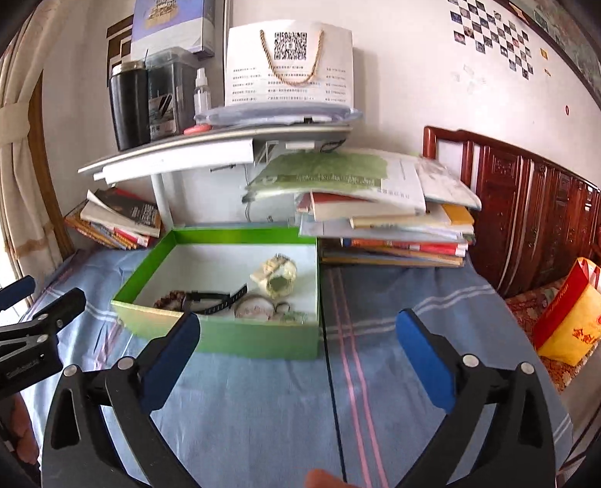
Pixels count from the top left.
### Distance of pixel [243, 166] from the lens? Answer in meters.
0.546

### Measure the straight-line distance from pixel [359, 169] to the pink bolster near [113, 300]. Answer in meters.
Can't see any pink bolster

